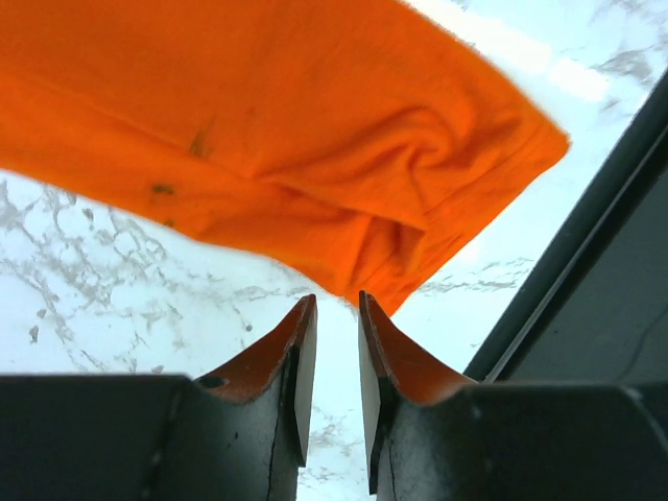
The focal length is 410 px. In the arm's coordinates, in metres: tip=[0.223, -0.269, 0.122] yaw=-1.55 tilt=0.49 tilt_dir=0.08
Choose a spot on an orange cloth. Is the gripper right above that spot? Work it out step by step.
Orange cloth: pixel (330, 138)
Going straight down, the gripper lands at: (343, 216)
Error right in the image ≈ -0.007 m
Error up in the image ≈ 0.045 m
Image right, in the arm's axes = (cos(yaw), sin(yaw)) = (cos(-1.55), sin(-1.55)) = (0.021, -1.000)
Image up, in the arm's axes = (-sin(yaw), cos(yaw)) = (1.000, 0.021)
Move = error right * image right + error up * image up = -0.007 * (0.021, -1.000) + 0.045 * (1.000, 0.021) = (0.045, 0.008) m
New position = tip + move = (0.223, -0.269) + (0.045, 0.008) = (0.268, -0.261) m
Length of the move = sqrt(0.045^2 + 0.008^2) = 0.046 m
Lined up (within 0.02 m)? 0.046 >= 0.02, so no
